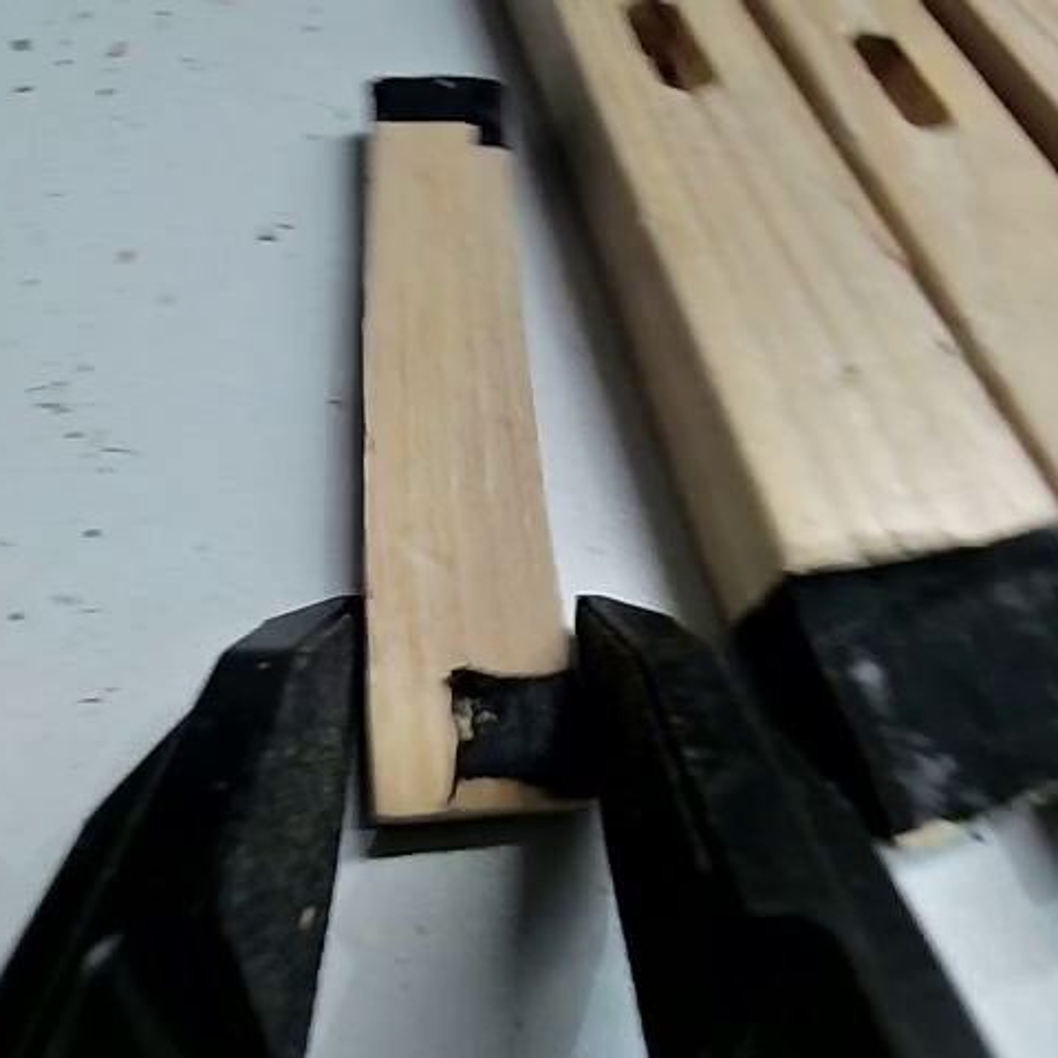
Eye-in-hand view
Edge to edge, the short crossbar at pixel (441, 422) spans 2.6 cm.
